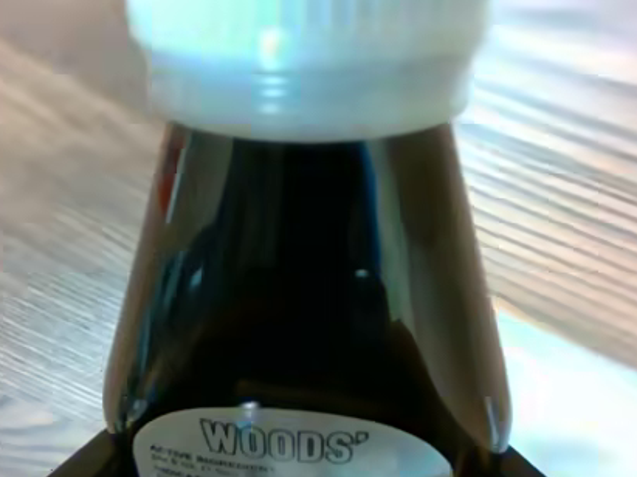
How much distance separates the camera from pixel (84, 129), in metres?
0.213 metres
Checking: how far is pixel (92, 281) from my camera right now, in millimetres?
233 millimetres
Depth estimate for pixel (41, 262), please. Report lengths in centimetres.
22.9 centimetres
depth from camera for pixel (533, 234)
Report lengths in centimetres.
23.3 centimetres
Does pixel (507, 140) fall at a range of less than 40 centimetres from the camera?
yes
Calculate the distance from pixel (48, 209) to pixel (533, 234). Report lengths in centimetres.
22.0 centimetres
